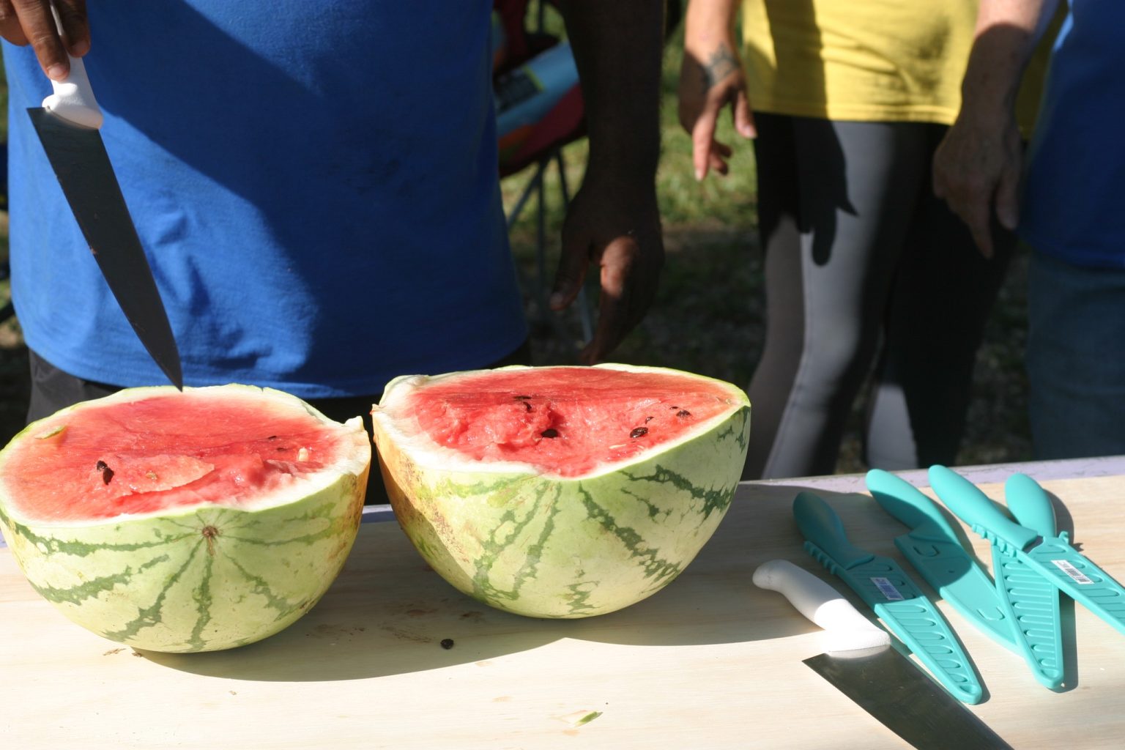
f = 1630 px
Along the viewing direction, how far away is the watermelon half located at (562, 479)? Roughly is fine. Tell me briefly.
Approximately 111 centimetres.

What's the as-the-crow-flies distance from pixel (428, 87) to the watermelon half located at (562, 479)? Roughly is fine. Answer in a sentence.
The distance is about 44 centimetres.

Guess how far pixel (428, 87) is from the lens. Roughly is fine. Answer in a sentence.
The camera is 140 centimetres from pixel (428, 87).

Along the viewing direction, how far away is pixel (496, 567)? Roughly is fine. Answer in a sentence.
I'd say 113 centimetres.

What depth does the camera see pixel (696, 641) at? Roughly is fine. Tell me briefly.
Approximately 118 centimetres.

